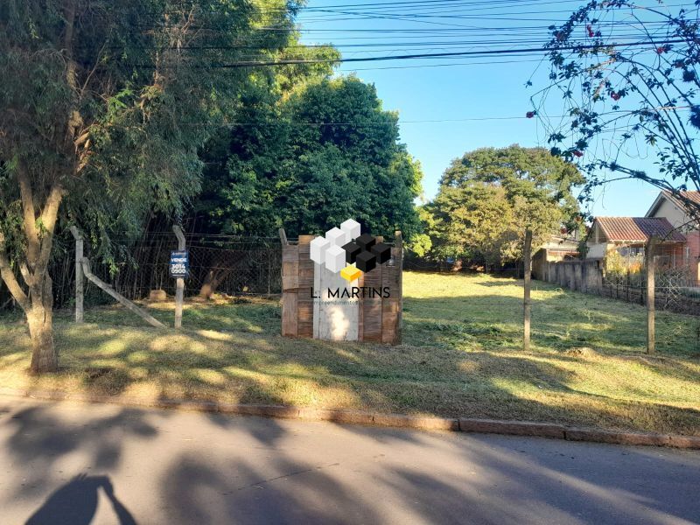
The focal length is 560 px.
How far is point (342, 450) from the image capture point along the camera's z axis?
546cm

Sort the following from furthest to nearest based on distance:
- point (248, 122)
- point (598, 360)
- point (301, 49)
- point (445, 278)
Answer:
point (445, 278) → point (301, 49) → point (248, 122) → point (598, 360)

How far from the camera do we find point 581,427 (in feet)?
19.8

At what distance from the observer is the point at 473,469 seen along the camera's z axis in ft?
16.4

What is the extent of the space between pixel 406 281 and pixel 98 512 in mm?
35185

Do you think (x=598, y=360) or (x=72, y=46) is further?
(x=598, y=360)

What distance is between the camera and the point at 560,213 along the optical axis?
43188mm

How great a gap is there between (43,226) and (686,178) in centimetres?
801

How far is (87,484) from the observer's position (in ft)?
14.6

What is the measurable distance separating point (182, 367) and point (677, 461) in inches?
250

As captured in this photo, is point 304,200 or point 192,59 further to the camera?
point 304,200

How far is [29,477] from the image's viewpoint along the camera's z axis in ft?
15.1

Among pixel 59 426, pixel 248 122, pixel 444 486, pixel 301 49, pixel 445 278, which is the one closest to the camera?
pixel 444 486

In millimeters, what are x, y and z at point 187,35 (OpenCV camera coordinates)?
(-2274, -3181, 7914)

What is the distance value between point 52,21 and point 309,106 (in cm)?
1408

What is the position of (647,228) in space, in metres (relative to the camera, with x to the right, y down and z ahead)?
(19.02, -2.16, 36.16)

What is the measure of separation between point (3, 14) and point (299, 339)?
658 cm

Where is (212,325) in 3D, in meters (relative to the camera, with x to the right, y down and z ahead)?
(-3.10, 1.43, 12.70)

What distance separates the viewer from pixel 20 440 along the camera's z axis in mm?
5551

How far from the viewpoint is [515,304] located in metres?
21.3

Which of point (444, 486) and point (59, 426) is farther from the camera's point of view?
point (59, 426)

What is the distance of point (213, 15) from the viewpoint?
8133mm

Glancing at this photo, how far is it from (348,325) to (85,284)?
29.1ft
